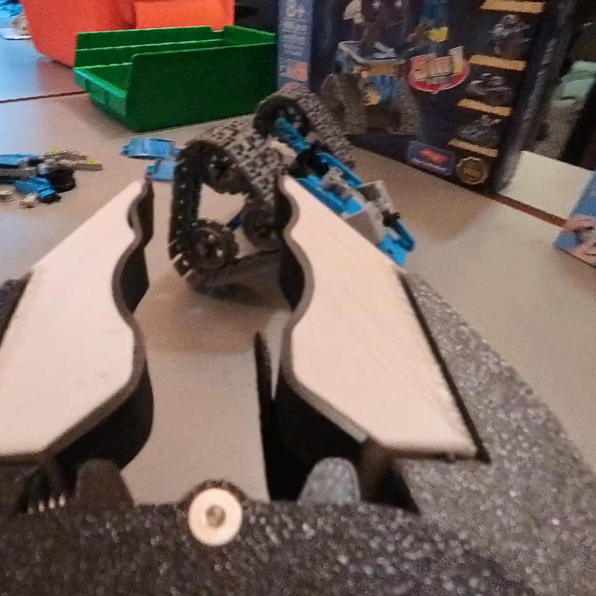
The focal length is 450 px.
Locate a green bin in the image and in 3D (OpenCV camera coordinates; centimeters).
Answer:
(172, 73), at (-16.3, -29.1, 52.7)

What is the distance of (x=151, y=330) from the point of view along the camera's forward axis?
279mm

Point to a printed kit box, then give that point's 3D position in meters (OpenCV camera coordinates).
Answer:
(412, 61), at (0.117, -0.254, 0.474)

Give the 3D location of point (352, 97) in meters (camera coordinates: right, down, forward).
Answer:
(0.063, -0.250, 0.544)

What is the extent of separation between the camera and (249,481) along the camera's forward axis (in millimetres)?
217

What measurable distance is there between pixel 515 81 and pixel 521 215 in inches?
4.90

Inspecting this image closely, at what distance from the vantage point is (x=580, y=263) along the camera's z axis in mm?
408

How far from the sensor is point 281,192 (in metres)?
0.121

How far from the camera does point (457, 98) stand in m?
0.466

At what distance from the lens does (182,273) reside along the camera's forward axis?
0.308m

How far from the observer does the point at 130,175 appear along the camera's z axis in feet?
1.469

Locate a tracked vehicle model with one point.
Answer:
(242, 201)

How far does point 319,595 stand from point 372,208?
0.266m

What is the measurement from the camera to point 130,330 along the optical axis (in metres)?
0.078

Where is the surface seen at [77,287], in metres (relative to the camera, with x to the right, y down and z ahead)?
(-0.044, -0.002, 0.084)
